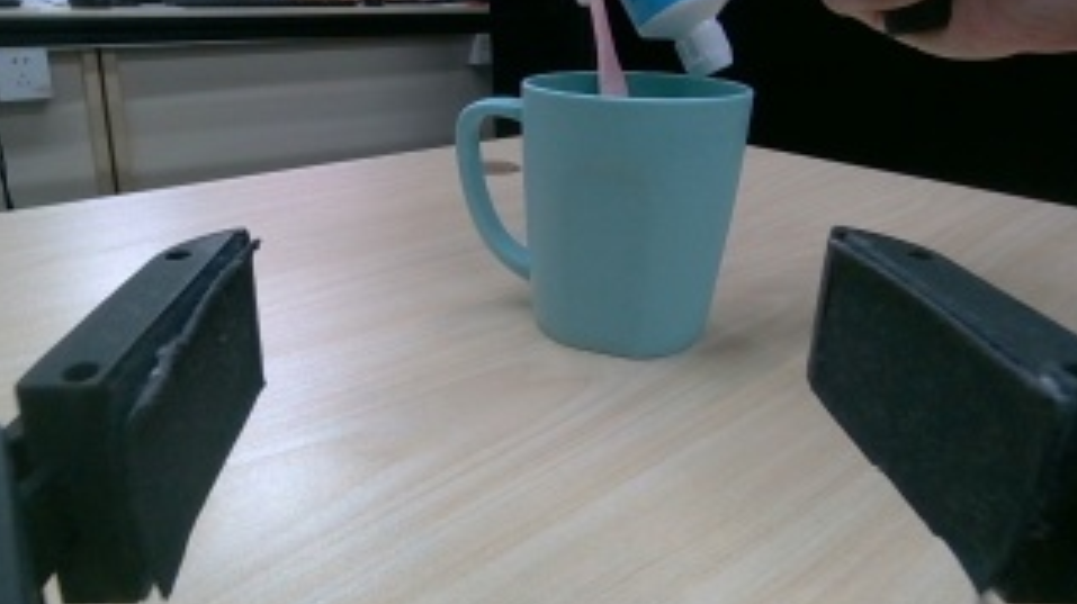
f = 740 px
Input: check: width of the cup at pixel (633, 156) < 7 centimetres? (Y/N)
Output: N.
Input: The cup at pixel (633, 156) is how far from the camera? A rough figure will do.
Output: About 25 centimetres.
